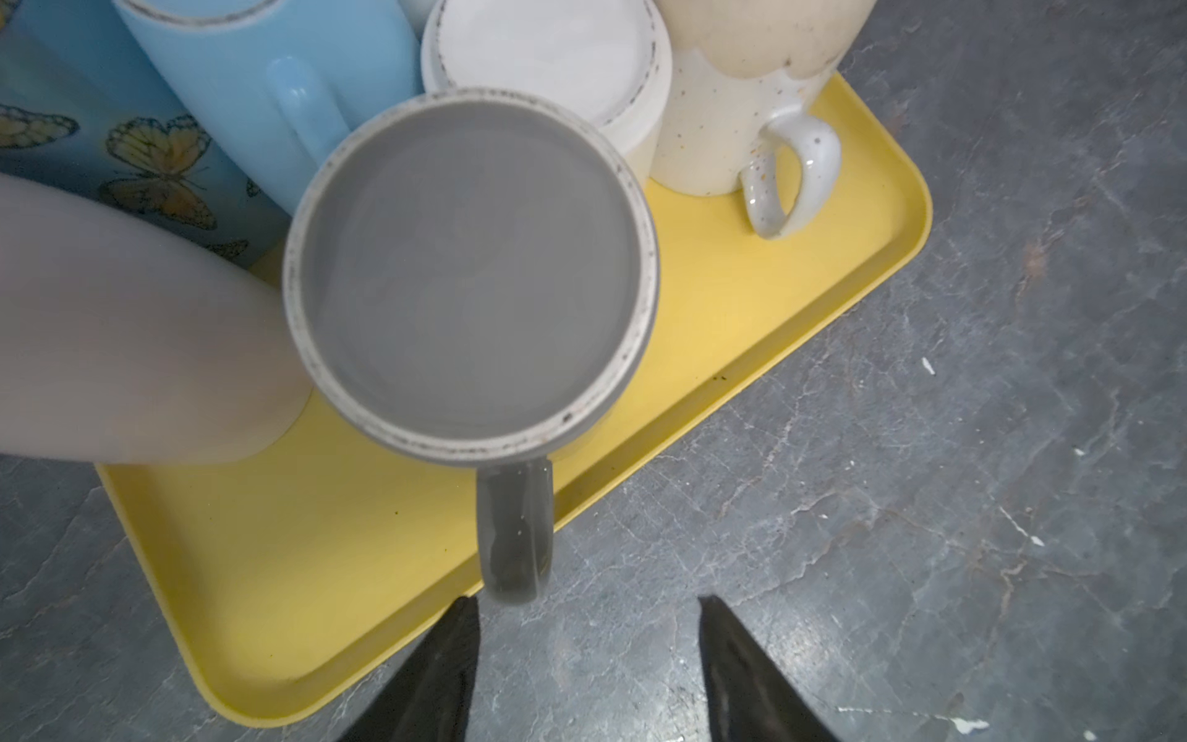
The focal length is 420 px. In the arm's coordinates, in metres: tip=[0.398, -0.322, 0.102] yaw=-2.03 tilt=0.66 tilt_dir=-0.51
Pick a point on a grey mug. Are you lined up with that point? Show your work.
Grey mug: at (473, 277)
Going straight down, the gripper lands at: (576, 542)
Gap right in the image ≈ -0.024 m
Gap up in the image ≈ 0.067 m
Image right, in the arm's axes = (cos(yaw), sin(yaw)) = (cos(-2.03), sin(-2.03)) = (-0.443, -0.896)
Image up, in the arm's axes = (-sin(yaw), cos(yaw)) = (0.896, -0.443)
Move = gap right × image right + gap up × image up = -0.024 × (-0.443, -0.896) + 0.067 × (0.896, -0.443) = (0.071, -0.008) m
Goal = tip + move = (0.398, -0.322) + (0.071, -0.008) = (0.469, -0.330) m
Distance to move = √(0.071² + (-0.008)²) = 0.071 m
Lined up (within 0.02 m)? 0.071 ≥ 0.02, so no
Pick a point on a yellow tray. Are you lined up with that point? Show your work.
Yellow tray: at (739, 308)
Going straight down, the gripper lands at: (576, 542)
Gap right in the image ≈ 0.080 m
Gap up in the image ≈ 0.103 m
Image right, in the arm's axes = (cos(yaw), sin(yaw)) = (cos(-2.03), sin(-2.03)) = (-0.443, -0.896)
Image up, in the arm's axes = (-sin(yaw), cos(yaw)) = (0.896, -0.443)
Move = gap right × image right + gap up × image up = 0.080 × (-0.443, -0.896) + 0.103 × (0.896, -0.443) = (0.057, -0.117) m
Goal = tip + move = (0.398, -0.322) + (0.057, -0.117) = (0.455, -0.439) m
Distance to move = √(0.057² + (-0.117)²) = 0.130 m
Lined up (within 0.02 m)? 0.130 ≥ 0.02, so no
